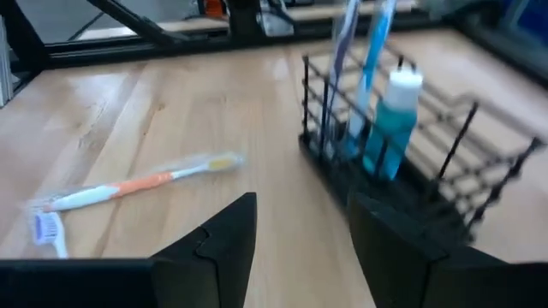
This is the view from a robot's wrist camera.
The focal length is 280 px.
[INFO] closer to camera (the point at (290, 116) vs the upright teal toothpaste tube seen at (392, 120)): The upright teal toothpaste tube seen at (392, 120).
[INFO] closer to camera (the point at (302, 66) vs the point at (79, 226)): The point at (79, 226).
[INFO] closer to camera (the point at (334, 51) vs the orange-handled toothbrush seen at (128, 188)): The point at (334, 51).
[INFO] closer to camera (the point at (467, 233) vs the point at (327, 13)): The point at (467, 233).
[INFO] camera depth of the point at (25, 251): 0.225 m.
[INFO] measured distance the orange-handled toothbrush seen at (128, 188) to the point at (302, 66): 0.298 m.
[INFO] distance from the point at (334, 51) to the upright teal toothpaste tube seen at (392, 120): 0.071 m.
